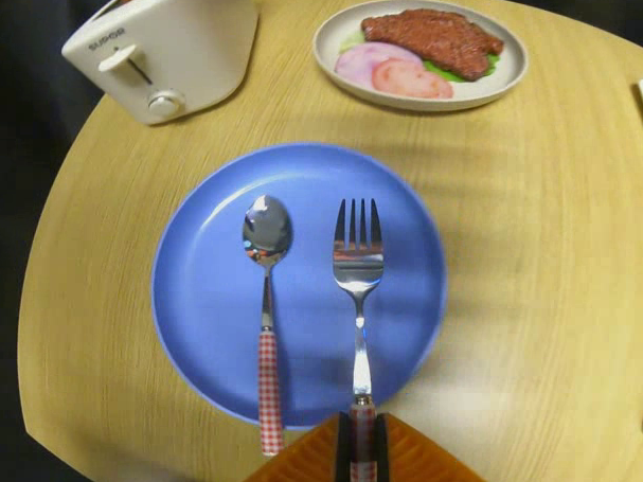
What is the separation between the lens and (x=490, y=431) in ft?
0.60

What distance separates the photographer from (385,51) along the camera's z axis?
0.28 metres

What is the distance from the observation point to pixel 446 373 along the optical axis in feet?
0.67

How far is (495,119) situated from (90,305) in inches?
16.30

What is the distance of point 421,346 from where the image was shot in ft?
0.62

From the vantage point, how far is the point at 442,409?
19.5 cm

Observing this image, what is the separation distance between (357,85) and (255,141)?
10.1 centimetres

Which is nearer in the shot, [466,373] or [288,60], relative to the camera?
[466,373]

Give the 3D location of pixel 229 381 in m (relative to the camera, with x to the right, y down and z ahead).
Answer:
(-0.066, 0.108, 0.215)

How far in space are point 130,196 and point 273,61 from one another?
0.700 feet

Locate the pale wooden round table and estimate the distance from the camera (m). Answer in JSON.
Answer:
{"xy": [546, 234], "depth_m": 0.218}

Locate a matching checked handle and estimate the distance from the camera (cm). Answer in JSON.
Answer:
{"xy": [269, 379], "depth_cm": 19.3}

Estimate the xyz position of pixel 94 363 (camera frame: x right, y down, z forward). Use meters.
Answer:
(-0.219, 0.121, 0.257)

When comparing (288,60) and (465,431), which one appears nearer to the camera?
(465,431)

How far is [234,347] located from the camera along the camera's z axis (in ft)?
0.74

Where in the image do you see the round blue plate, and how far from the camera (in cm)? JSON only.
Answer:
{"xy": [206, 287], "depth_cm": 24.4}

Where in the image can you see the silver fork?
(357,307)

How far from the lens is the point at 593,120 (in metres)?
0.24

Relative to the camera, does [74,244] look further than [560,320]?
Yes

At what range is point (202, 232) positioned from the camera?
0.839 feet

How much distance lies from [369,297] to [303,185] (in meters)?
0.10
